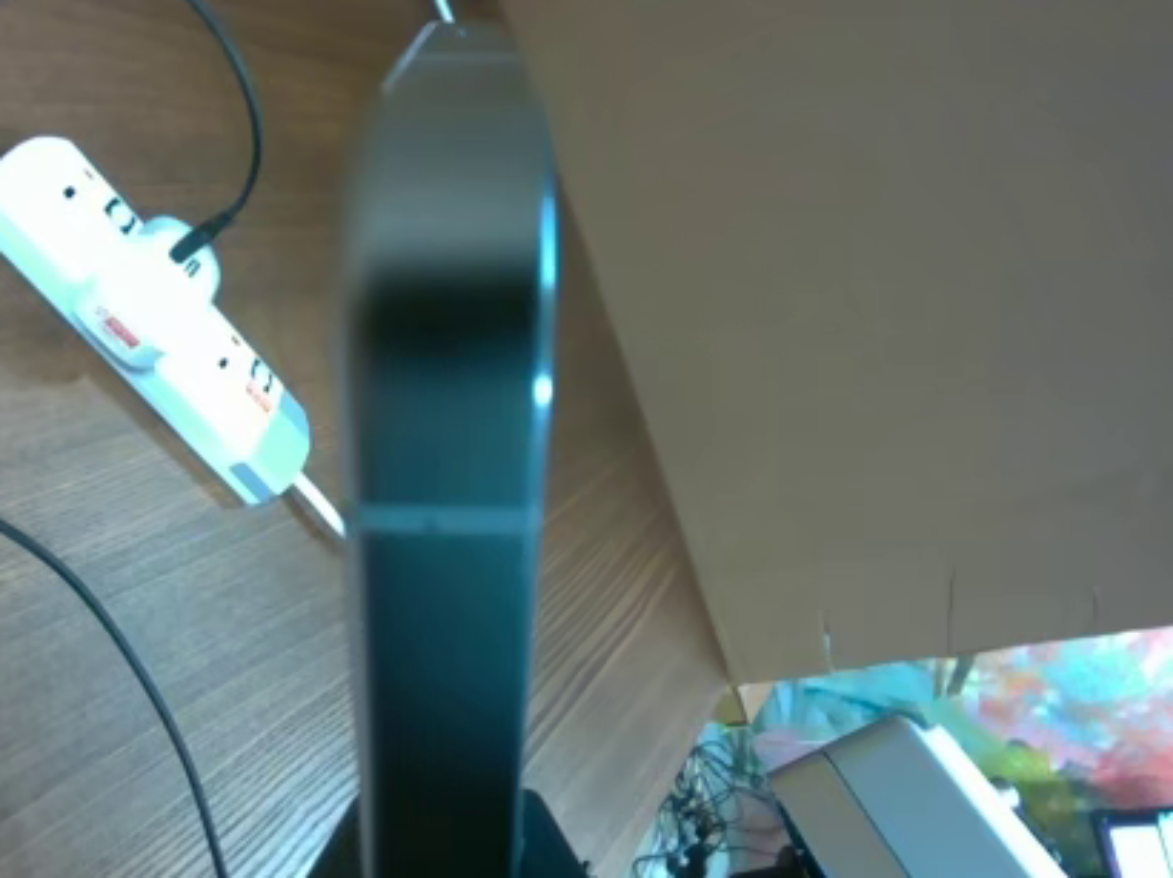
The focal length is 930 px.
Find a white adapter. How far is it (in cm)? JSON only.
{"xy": [92, 253], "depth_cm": 42.8}
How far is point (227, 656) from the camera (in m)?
0.48
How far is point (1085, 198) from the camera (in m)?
0.69
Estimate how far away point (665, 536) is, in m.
0.93
